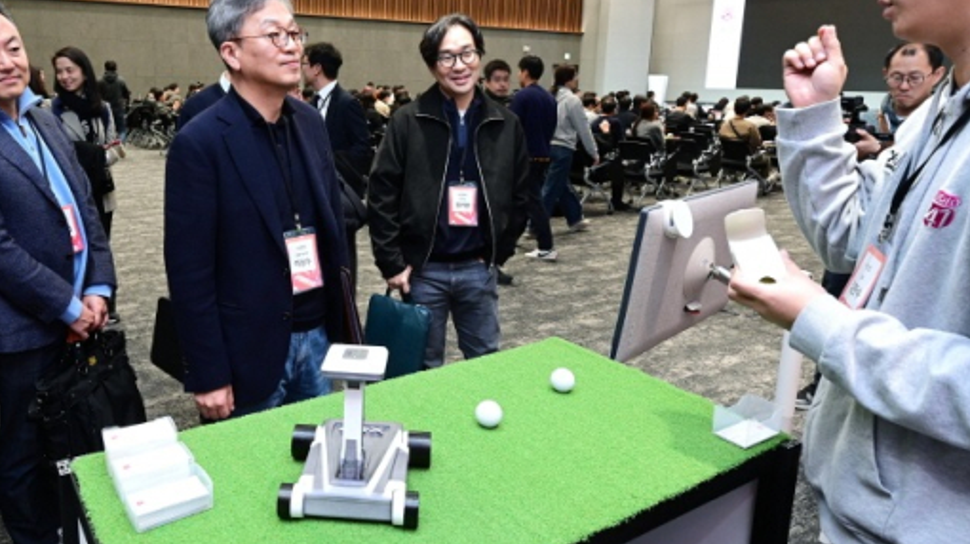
<question>From this photo, how wide is the small robot with wheels, in feet? Just the number.</question>
<answer>0.9</answer>
